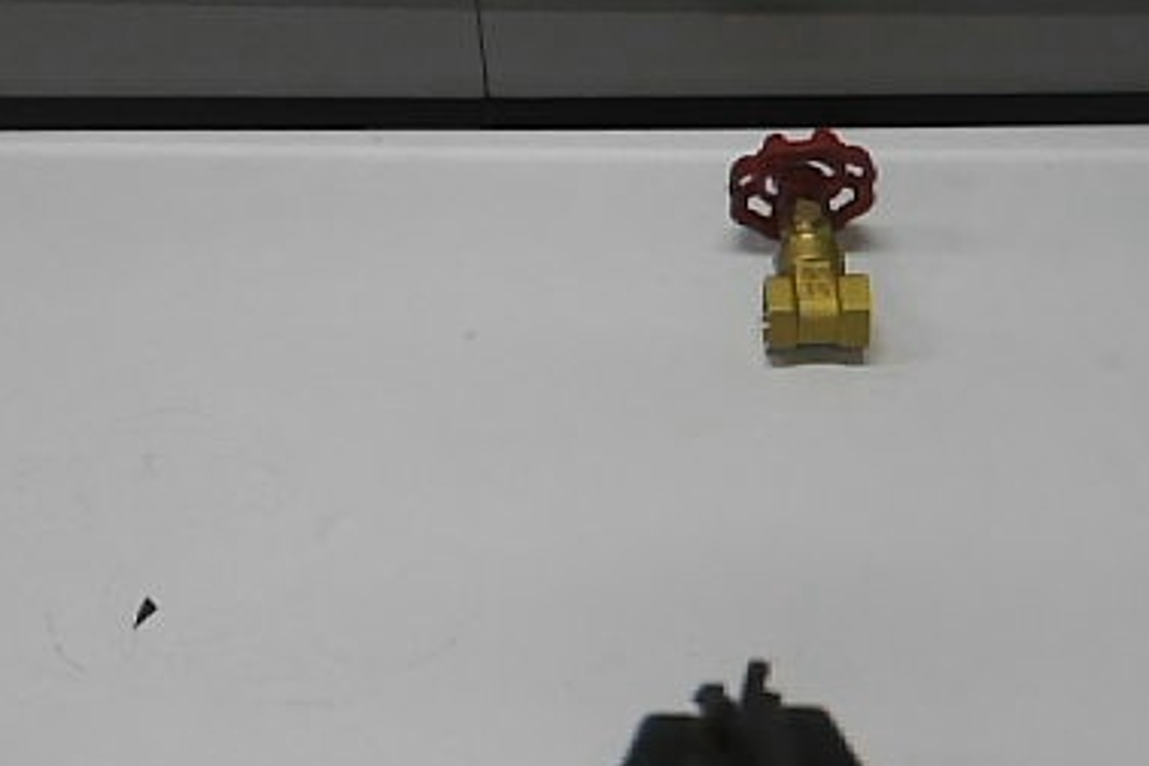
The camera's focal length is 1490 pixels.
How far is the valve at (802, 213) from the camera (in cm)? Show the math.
Actual span ≈ 7.2 cm
Opposite edges: (802, 138), (802, 348)
Apparent span = 348 − 138 = 210 px
Depth = focal length × actual span / apparent span = 1490 × 7.2 / 210 = 51.1 cm
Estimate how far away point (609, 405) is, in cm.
47.7
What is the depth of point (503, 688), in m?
0.402
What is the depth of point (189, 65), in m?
0.556
